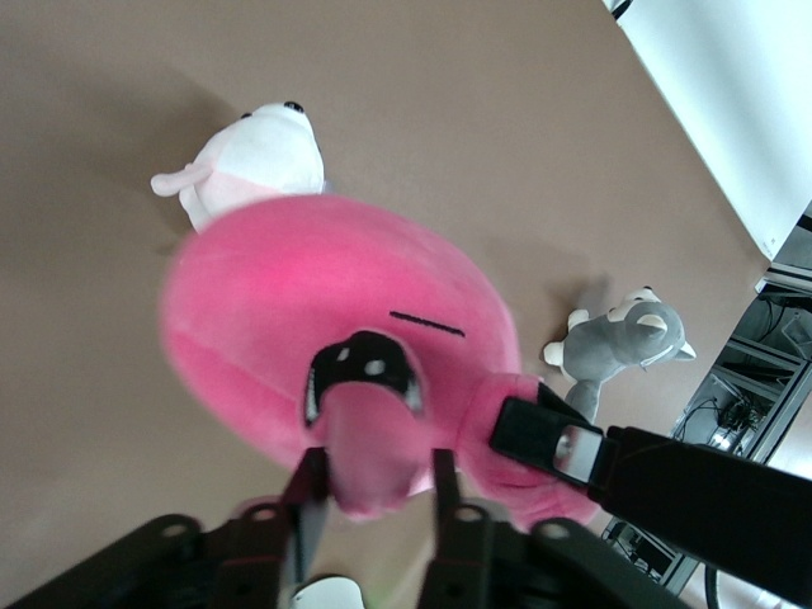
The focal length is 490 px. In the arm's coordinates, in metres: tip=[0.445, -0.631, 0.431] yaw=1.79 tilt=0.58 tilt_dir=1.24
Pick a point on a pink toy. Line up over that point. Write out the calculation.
Pink toy: pixel (327, 324)
Going straight down, the gripper lands at: (199, 241)
Error right in the picture: about 0.009 m
Error up in the picture: about 0.037 m (as if seen from straight overhead; perspective puts the point's pixel below the landing spot)
Picture right, in the arm's axes = (cos(yaw), sin(yaw)) = (cos(1.79), sin(1.79)) = (-0.217, 0.976)
Picture up, in the arm's axes = (-sin(yaw), cos(yaw)) = (-0.976, -0.217)
Move = error right * picture right + error up * picture up = 0.009 * (-0.217, 0.976) + 0.037 * (-0.976, -0.217) = (-0.038, 0.001) m
New position = tip + move = (0.445, -0.631) + (-0.038, 0.001) = (0.407, -0.630) m
Length of the move = sqrt((-0.038)^2 + 0.001^2) = 0.038 m
Lined up to begin with (within 0.02 m)? 0.038 >= 0.02, so no
